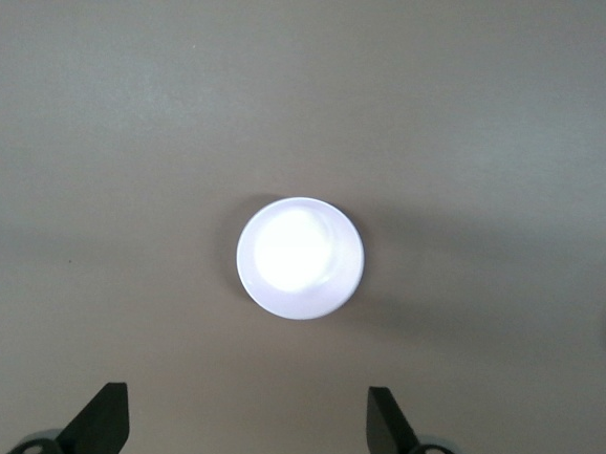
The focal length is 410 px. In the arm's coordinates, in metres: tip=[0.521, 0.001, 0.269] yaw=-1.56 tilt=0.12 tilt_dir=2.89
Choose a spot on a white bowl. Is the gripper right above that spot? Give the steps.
White bowl: at (299, 246)
Spot straight below the gripper: (271, 263)
Offset right in the picture: about 0.029 m
Offset up in the picture: about 0.017 m
Picture right, in the arm's axes = (cos(yaw), sin(yaw)) = (cos(-1.56), sin(-1.56)) = (0.011, -1.000)
Picture up, in the arm's axes = (-sin(yaw), cos(yaw)) = (1.000, 0.011)
Move = offset right * picture right + offset up * picture up = 0.029 * (0.011, -1.000) + 0.017 * (1.000, 0.011) = (0.017, -0.029) m
New position = tip + move = (0.521, 0.001) + (0.017, -0.029) = (0.538, -0.028) m
Distance to move = sqrt(0.017^2 + (-0.029)^2) = 0.034 m
Lined up (within 0.02 m)? 0.034 >= 0.02, so no
